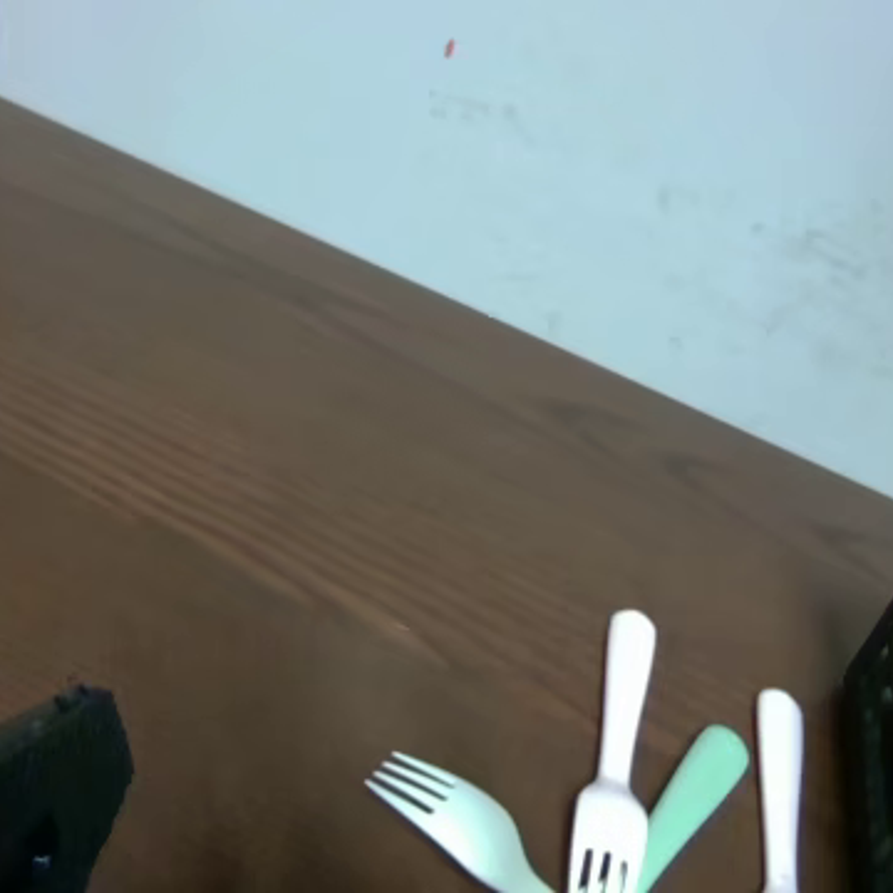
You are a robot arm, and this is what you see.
[request] Operator question: is the white fork at 613,819 on the right of the gripper?
[reply] Yes.
[request] How far does the hand have to reach forward to get level with the white fork at 613,819? I need it in cm.
[reply] For the fingertips to be even with the white fork at 613,819, the arm must advance 13.8 centimeters.
